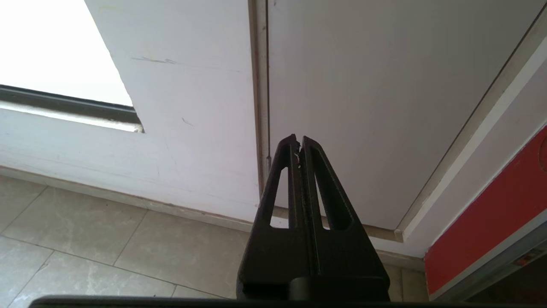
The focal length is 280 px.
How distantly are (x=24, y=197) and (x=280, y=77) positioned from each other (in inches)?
59.30

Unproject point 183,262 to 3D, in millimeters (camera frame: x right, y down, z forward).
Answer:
(-384, 450, 1172)

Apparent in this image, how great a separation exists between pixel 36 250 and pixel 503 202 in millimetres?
1712

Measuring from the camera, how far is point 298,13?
0.581m

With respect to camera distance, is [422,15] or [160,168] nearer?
[422,15]

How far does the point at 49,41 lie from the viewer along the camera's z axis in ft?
2.802

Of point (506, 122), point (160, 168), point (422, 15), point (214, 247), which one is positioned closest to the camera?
point (422, 15)

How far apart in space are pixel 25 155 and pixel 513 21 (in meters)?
1.791

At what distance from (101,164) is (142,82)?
1.901ft

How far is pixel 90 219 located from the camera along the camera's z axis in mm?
1305

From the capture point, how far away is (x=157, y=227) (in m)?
1.278

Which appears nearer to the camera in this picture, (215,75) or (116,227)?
(215,75)

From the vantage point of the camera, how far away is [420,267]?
3.679 ft

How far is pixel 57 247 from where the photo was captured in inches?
47.64

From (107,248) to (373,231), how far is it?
113.0 centimetres

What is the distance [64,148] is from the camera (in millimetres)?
1151

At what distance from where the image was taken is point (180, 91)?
0.772 m

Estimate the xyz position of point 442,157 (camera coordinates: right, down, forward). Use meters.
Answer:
(0.462, 0.005, 0.762)

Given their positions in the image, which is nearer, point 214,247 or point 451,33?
point 451,33

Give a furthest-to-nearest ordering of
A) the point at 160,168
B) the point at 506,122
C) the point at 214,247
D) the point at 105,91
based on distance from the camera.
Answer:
the point at 214,247 > the point at 160,168 > the point at 105,91 > the point at 506,122

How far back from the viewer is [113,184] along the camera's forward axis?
126.8cm

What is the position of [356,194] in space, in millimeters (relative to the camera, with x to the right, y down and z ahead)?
(284, 134, 962)

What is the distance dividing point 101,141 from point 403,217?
1.153 metres
